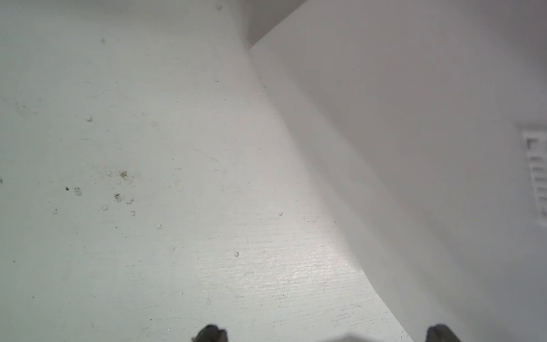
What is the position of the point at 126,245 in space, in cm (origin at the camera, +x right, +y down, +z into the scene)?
(-9.9, 4.9, 23.7)

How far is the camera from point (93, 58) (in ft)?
0.682

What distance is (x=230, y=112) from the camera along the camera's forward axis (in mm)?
232

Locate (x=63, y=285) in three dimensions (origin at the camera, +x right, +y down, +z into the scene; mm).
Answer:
(-135, 71, 234)

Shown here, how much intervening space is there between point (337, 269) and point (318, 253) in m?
0.027

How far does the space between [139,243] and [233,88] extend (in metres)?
0.122

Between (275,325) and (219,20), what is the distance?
23.8cm

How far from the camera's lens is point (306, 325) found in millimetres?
291

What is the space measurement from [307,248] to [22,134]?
205mm

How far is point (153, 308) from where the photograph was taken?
0.826 feet

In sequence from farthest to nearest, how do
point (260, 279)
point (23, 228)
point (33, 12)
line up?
point (260, 279)
point (23, 228)
point (33, 12)

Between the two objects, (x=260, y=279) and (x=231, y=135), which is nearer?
(x=231, y=135)

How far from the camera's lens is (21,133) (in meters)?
0.209

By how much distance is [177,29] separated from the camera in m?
0.213

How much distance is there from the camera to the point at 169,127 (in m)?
0.226

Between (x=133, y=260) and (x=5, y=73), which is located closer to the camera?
(x=5, y=73)

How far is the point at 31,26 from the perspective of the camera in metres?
0.198

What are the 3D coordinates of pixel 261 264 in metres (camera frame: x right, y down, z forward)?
(-0.008, 0.074, 0.265)

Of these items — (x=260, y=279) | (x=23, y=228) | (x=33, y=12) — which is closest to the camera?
(x=33, y=12)

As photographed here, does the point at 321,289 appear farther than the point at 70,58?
Yes

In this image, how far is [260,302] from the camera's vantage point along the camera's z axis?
0.273 meters

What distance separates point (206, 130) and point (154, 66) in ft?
0.161
